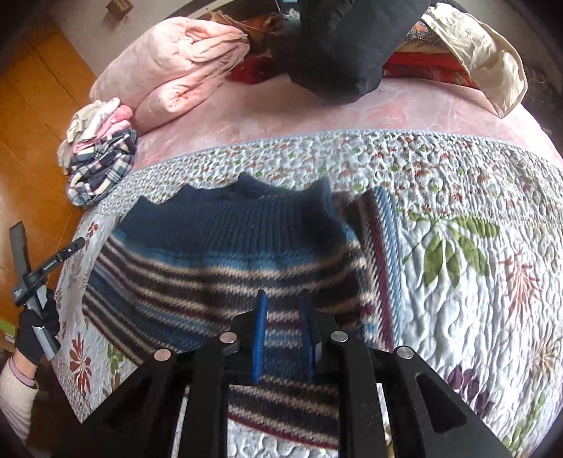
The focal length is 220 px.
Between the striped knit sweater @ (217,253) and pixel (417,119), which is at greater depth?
I'd go with pixel (417,119).
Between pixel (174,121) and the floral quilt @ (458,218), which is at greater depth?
I'd go with pixel (174,121).
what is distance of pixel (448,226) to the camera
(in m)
Its depth is about 0.185 metres.
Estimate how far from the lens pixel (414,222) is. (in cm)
Depth: 20.5 centimetres.
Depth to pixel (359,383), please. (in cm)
Close to 5.0 centimetres.
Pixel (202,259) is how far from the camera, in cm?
22.9 centimetres.
